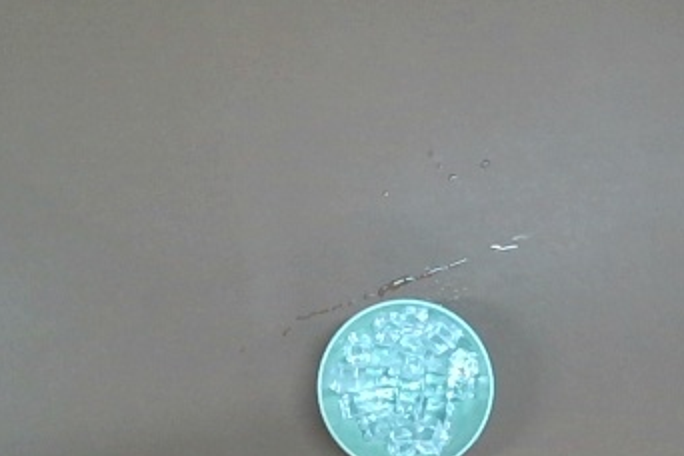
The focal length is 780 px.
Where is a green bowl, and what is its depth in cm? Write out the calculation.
Position in the image: (465, 421)
Edge pixels: (317, 388), (493, 388)
Size in pixels = 493 - 317 = 176 px
Physical size ~ 13.6 cm
Distance from the camera = focal length * physical size / size in pixels = 780 * 13.6 / 176 = 60.3 cm
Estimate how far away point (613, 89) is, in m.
0.640
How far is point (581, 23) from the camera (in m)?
0.636
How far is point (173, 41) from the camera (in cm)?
62.4
